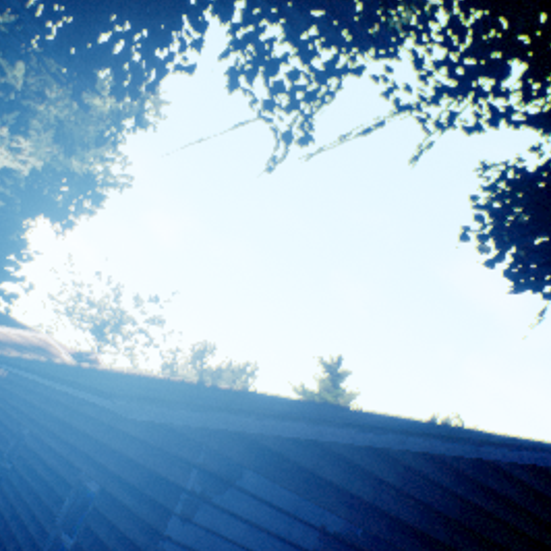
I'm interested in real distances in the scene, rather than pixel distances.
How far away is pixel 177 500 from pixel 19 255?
38.0 meters

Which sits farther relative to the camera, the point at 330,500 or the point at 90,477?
the point at 90,477

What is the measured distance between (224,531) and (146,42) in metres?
6.46

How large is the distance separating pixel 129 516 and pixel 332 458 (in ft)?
7.48

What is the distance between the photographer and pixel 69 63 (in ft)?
28.4

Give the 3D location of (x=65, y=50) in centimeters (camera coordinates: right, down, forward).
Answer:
(-286, -303, 856)

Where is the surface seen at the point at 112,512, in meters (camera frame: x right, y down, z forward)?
(-1.90, 2.73, 7.43)

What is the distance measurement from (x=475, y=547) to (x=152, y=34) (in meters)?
7.80

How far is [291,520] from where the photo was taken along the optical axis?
23.0 ft

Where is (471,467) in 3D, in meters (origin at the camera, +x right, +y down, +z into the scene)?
(2.21, 2.26, 8.33)

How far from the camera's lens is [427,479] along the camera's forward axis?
26.2ft

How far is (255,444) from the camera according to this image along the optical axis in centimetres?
687

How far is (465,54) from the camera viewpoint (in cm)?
1130

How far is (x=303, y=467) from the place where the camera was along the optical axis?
714cm

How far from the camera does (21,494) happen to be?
10623mm

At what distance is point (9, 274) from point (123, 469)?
36.8 m

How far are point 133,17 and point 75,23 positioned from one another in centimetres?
108

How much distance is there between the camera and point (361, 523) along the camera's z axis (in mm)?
7465

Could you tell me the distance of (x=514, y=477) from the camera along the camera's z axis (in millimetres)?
8667
